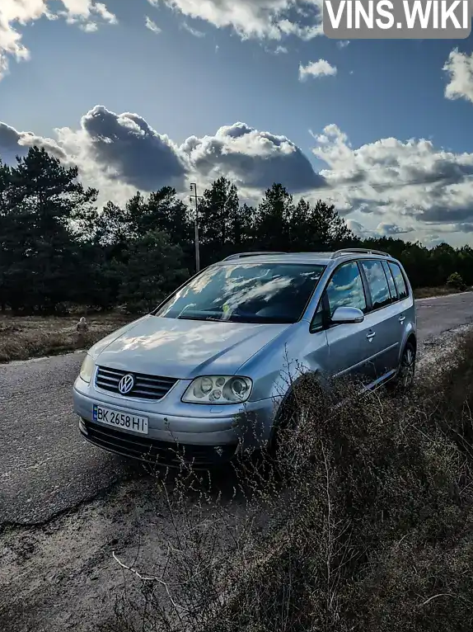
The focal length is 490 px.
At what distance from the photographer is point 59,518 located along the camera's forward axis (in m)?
3.13

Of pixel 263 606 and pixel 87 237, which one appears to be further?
pixel 87 237

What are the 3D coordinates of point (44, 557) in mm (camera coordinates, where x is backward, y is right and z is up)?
(-2738, -1083, -1357)

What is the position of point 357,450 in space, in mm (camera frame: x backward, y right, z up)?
(-2504, 619, -686)

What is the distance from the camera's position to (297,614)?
1.83 metres

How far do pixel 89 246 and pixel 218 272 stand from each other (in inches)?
1897

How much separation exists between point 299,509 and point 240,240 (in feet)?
183

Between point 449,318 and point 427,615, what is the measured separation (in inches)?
604

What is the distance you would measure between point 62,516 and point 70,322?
2819 centimetres

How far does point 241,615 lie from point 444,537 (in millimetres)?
907

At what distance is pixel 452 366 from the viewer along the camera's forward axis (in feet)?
17.7

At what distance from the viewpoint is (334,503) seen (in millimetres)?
2183

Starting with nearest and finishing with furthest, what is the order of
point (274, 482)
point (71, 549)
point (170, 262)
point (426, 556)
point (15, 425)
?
point (426, 556)
point (274, 482)
point (71, 549)
point (15, 425)
point (170, 262)

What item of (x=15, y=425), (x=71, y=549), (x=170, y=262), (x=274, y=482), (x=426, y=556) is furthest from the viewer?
(x=170, y=262)

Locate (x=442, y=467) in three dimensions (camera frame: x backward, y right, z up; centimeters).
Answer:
(-244, 103, -75)

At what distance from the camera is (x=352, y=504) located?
2.34 meters

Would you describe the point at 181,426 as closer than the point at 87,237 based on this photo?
Yes

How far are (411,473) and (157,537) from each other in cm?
150

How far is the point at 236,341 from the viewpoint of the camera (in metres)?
3.51

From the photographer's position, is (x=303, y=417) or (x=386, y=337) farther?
(x=386, y=337)

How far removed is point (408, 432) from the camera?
2.69m

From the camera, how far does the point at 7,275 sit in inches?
1796

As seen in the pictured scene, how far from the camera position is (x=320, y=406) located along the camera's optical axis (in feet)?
8.93
